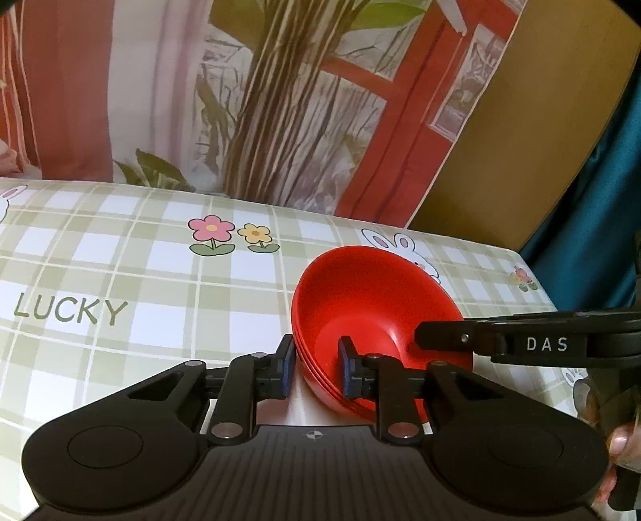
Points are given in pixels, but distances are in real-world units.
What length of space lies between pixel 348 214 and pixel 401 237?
0.07 meters

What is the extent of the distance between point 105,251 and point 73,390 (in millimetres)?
112

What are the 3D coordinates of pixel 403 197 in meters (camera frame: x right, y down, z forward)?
(0.113, -0.091, 0.362)

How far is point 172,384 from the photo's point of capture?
81mm

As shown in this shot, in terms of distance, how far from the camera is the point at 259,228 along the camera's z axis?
10.66 inches

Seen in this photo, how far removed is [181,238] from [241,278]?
63mm

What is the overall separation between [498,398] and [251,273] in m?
0.19

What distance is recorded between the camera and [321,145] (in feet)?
0.99

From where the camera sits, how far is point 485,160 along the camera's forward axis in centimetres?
39.0

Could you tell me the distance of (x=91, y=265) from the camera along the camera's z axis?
175 millimetres

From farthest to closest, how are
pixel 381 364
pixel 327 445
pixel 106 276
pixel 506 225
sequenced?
pixel 506 225
pixel 106 276
pixel 381 364
pixel 327 445

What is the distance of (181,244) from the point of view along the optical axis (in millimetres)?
222

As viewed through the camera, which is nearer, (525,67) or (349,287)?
(349,287)

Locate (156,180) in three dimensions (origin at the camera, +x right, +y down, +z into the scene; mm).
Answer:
(-183, -102, 300)

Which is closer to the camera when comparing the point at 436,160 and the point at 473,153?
the point at 436,160

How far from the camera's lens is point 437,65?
0.777 feet

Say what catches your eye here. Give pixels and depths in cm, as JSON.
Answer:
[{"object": "curtain", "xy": [281, 100], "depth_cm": 25.7}, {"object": "green checked tablecloth", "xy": [120, 281], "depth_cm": 17.8}]

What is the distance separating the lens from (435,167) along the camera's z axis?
0.33 meters
